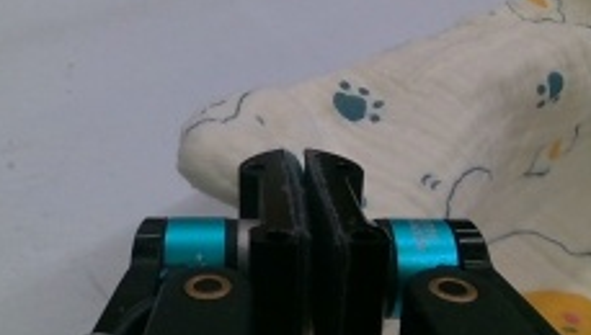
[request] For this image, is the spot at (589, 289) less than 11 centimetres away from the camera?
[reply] no
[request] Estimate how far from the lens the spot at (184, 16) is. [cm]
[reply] 28 centimetres
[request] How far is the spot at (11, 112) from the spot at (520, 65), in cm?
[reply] 19 centimetres
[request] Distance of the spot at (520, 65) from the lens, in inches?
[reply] 8 inches
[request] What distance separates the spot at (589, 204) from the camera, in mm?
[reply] 239 millimetres
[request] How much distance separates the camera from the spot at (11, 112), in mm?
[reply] 217 millimetres
